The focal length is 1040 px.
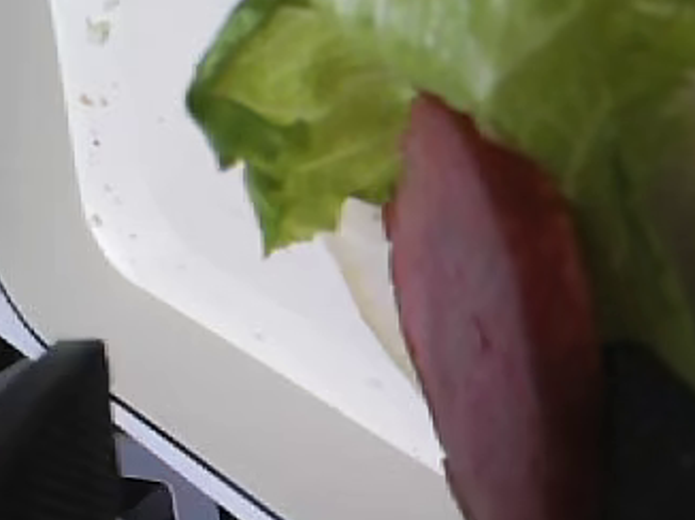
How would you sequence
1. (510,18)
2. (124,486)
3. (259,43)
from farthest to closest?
(124,486) → (259,43) → (510,18)

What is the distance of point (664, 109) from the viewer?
12.6cm

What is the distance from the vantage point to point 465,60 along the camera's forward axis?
0.109 m

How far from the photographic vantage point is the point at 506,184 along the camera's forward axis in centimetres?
11.1

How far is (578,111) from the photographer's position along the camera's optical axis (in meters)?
0.113

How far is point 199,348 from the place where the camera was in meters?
0.255

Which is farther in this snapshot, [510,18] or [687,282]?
[687,282]

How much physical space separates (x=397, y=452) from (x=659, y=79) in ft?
0.408

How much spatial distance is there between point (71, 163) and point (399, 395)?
0.107 m

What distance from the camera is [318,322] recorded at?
22.4 centimetres

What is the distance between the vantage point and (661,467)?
99 millimetres

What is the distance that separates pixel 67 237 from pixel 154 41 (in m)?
0.075

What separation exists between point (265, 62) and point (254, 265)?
0.101 m

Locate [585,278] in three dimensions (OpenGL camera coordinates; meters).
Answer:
(0.026, -0.002, -0.113)

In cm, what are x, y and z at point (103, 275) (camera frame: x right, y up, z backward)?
(-6.3, -0.4, -27.3)

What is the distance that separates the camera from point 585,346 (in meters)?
0.111

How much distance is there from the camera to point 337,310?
0.711 feet

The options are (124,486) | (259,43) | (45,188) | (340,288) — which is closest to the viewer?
(259,43)

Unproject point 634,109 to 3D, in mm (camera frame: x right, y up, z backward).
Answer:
(34, 18, -120)

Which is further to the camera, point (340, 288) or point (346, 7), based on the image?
point (340, 288)

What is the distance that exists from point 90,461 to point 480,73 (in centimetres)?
5.8

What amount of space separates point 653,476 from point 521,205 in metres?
0.029
